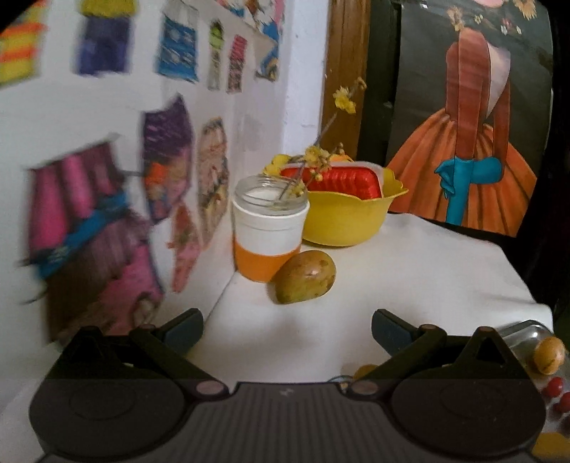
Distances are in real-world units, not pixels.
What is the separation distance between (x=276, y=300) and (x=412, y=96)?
64.2cm

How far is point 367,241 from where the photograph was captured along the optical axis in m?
0.412

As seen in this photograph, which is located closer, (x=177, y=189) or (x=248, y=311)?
(x=177, y=189)

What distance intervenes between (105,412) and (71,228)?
7.2 cm

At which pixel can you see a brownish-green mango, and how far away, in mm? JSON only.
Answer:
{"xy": [305, 277], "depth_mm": 267}

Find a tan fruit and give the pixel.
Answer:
(550,350)

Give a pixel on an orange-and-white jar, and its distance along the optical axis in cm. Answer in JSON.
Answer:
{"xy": [268, 233], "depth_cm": 27.1}

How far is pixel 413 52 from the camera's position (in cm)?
49.7

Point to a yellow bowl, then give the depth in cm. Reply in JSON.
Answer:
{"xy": [347, 223], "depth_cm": 33.4}

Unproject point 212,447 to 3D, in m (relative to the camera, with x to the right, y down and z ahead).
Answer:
(-0.015, 0.039, 0.040)

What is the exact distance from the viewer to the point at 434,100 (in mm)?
557

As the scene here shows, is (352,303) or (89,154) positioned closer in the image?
(89,154)

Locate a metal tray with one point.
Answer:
(527, 329)

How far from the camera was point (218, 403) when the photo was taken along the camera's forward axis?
54mm

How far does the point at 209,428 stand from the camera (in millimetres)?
45

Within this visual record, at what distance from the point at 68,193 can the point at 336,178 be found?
0.326 m

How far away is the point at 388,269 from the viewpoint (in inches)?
13.84

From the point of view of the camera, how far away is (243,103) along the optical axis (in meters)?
0.251

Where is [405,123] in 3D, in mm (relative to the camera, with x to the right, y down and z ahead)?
(320, -339, 610)

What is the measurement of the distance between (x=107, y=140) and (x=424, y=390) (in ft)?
0.456

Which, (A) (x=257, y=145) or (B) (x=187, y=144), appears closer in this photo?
(B) (x=187, y=144)

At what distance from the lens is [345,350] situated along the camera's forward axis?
9.17 inches

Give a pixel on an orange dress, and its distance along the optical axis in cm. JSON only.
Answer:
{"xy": [429, 159], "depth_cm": 64.9}
